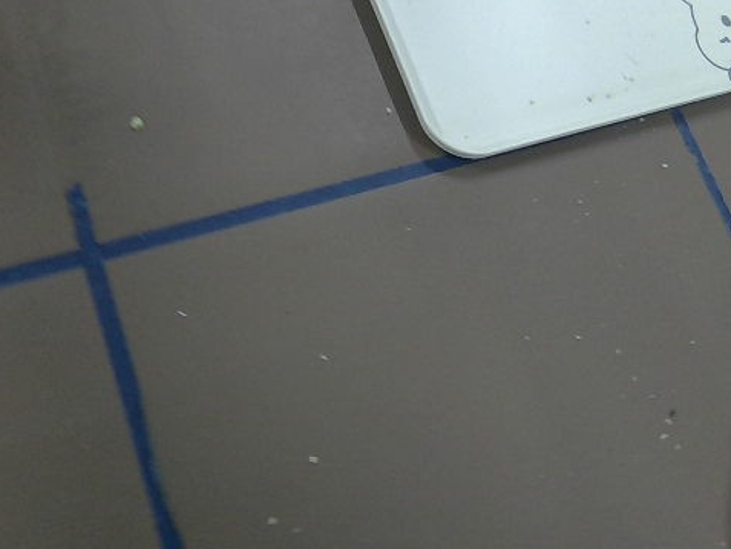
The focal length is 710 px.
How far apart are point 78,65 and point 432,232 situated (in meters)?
0.215

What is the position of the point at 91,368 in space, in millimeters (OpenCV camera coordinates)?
(-131, 45, 347)

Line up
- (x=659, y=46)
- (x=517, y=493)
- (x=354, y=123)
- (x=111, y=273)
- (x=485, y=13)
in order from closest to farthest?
(x=111, y=273) < (x=517, y=493) < (x=354, y=123) < (x=485, y=13) < (x=659, y=46)

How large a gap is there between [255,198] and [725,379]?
315 mm

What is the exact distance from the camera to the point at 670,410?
1.412 ft

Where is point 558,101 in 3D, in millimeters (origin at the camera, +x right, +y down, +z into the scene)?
(129, -115, 469)

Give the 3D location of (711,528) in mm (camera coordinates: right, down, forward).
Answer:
(204, 150, 415)

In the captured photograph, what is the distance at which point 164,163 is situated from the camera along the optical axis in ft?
1.266

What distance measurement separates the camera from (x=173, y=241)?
375 mm

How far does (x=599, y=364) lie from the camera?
426 millimetres

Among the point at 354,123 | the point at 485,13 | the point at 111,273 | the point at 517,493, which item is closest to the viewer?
the point at 111,273

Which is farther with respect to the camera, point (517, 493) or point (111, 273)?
point (517, 493)

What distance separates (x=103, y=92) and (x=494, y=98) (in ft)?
0.769

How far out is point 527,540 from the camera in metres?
0.383

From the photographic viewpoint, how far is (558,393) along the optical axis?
16.26 inches

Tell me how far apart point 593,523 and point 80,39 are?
389mm

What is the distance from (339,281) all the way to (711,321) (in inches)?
9.87

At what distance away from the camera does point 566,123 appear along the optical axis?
1.527 feet

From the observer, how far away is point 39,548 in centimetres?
32.1

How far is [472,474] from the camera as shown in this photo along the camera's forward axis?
38.5cm

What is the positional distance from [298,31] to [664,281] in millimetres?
282

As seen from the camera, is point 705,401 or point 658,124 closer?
point 705,401

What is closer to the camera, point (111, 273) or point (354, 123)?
point (111, 273)
